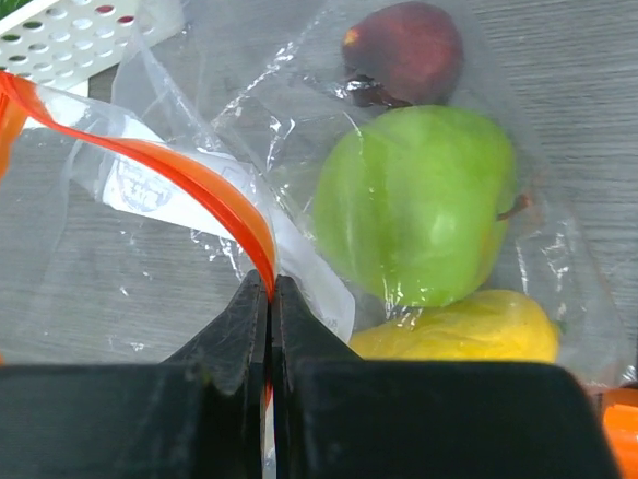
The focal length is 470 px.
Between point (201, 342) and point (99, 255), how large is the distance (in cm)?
23.3

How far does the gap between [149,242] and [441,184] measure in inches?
7.26

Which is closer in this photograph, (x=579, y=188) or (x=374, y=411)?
(x=374, y=411)

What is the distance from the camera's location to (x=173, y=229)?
0.274 meters

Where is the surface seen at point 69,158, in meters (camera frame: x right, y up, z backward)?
(-0.159, 0.052, -0.285)

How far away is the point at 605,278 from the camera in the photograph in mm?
214

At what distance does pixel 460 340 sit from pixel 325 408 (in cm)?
16.3

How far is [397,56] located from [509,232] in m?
0.098

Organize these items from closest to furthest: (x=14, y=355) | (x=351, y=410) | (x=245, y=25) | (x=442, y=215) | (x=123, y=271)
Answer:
(x=351, y=410) < (x=442, y=215) < (x=245, y=25) < (x=123, y=271) < (x=14, y=355)

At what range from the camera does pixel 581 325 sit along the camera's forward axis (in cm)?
21.8

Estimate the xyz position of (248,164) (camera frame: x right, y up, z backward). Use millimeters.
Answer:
(-38, 40, -248)

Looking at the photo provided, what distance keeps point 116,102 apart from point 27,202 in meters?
0.106

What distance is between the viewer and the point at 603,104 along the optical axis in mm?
210

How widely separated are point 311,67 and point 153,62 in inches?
3.70

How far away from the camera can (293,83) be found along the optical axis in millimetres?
247

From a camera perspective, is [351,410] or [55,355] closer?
[351,410]

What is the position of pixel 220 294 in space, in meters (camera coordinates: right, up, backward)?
(-0.057, -0.032, -0.269)

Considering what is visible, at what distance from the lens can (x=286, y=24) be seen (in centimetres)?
24.6

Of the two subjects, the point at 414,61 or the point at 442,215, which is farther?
the point at 414,61

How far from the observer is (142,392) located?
0.033m

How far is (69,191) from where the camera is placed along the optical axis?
0.967 ft

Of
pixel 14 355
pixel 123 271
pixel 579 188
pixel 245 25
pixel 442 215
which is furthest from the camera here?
pixel 14 355

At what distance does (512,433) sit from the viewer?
0.033 metres
